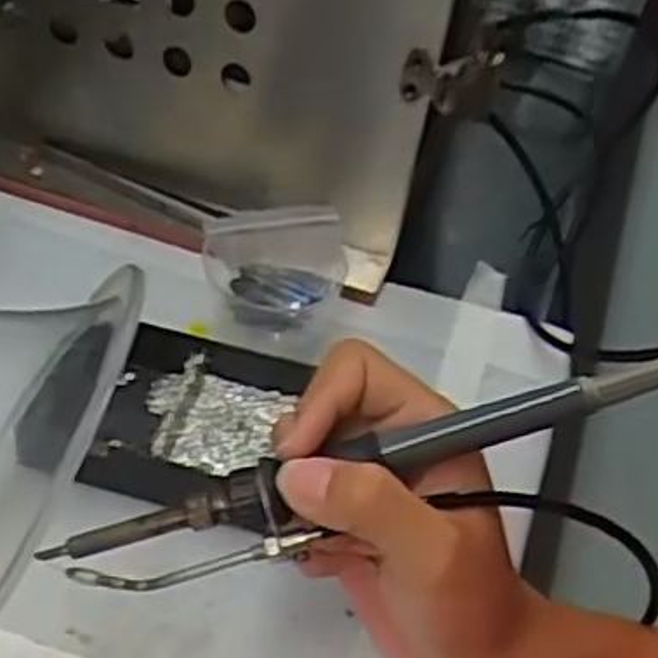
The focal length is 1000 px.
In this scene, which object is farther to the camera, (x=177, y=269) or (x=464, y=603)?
(x=177, y=269)

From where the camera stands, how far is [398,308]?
0.510 m

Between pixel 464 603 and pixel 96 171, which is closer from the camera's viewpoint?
pixel 464 603

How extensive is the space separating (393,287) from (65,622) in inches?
9.61

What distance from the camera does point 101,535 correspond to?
32.2 cm

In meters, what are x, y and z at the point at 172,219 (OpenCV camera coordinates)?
(-0.081, -0.055, 0.522)

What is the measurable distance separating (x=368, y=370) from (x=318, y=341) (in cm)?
14.6

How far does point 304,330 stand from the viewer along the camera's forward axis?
18.41 inches

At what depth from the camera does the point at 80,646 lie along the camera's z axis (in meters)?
0.359

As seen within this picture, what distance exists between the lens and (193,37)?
478mm

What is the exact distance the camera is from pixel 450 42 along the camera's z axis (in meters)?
0.451

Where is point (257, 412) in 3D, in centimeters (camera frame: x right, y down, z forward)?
(-3.2, 3.7, 44.0)

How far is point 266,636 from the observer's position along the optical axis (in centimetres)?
36.9

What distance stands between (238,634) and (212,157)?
0.261 m

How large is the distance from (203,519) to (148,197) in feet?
0.825

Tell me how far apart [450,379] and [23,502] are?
21.0 cm

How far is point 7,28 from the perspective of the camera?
51.2 centimetres

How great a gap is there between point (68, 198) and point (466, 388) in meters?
0.230

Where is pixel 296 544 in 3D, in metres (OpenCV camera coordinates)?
(-0.011, 0.069, 0.316)

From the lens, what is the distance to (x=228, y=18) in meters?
0.466
